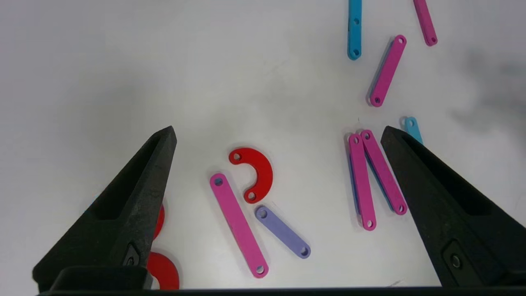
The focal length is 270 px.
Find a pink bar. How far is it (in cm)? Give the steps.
Position in the image: (247, 243)
Edge pixels: (214, 175), (263, 276)
Apparent size = sqrt((263 - 214)^2 + (276 - 175)^2) = 112 px
Real size: about 13.0 cm
Distance = focal length * real size / apparent size = 270 * 13.0 / 112 = 31.3 cm
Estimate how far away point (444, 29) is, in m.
0.454
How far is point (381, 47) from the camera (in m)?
0.412
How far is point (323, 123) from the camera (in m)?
0.363
